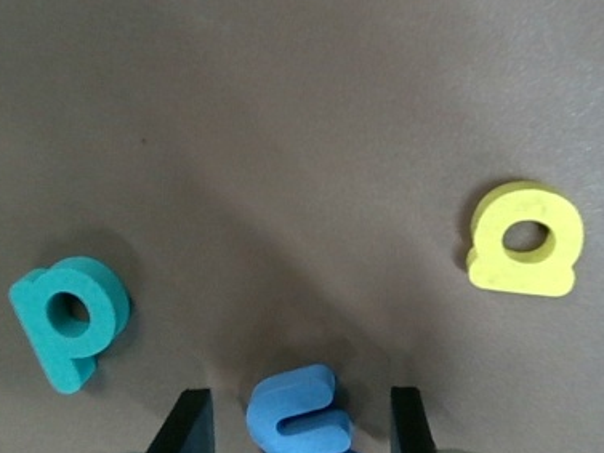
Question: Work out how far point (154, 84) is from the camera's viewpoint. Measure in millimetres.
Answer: Approx. 144 mm.

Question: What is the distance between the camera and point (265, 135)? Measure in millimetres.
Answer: Approx. 144 mm.

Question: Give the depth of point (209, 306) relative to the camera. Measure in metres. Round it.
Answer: Approx. 0.16 m.

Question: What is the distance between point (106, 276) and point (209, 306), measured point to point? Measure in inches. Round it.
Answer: Approx. 1 in.

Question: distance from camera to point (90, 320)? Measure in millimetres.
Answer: Approx. 162 mm.

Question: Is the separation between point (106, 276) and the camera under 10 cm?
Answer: No.

